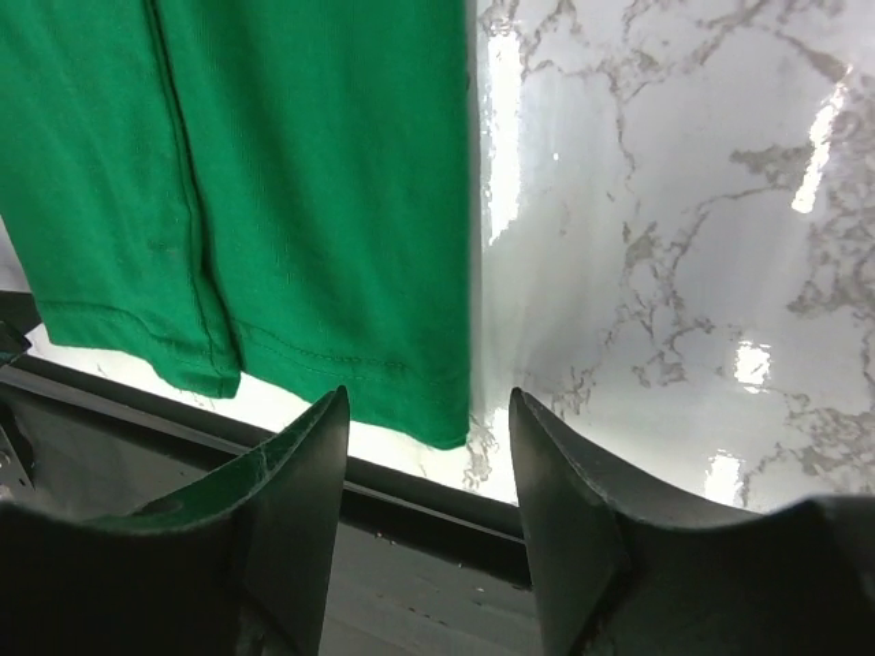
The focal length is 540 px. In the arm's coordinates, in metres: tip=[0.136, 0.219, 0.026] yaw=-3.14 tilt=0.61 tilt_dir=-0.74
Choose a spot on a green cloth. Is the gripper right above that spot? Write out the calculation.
Green cloth: at (235, 174)
Going straight down, the gripper lands at: (439, 391)
Error right in the image ~ -0.063 m
Error up in the image ~ 0.057 m
Image right, in the arm's axes = (cos(yaw), sin(yaw)) = (cos(-3.14), sin(-3.14)) = (-1.000, -0.002)
Image up, in the arm's axes = (-sin(yaw), cos(yaw)) = (0.002, -1.000)
Move = error right * image right + error up * image up = -0.063 * (-1.000, -0.002) + 0.057 * (0.002, -1.000) = (0.063, -0.057) m
Goal = tip + move = (0.136, 0.219) + (0.063, -0.057) = (0.199, 0.162) m
Distance to move = sqrt(0.063**2 + (-0.057)**2) = 0.085 m
Lined up (within 0.02 m)? 0.085 >= 0.02, so no
